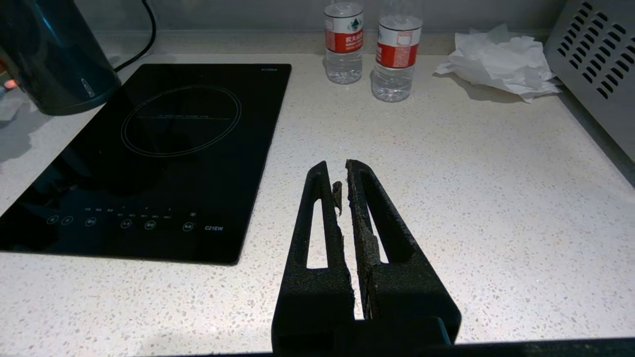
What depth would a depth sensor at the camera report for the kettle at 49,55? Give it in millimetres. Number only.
470
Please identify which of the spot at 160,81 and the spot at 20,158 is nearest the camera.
spot at 20,158
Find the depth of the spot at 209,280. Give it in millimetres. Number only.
318
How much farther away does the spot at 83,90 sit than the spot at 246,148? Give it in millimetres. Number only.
72
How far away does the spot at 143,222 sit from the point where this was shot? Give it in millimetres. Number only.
366
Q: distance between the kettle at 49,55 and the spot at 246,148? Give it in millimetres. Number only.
330
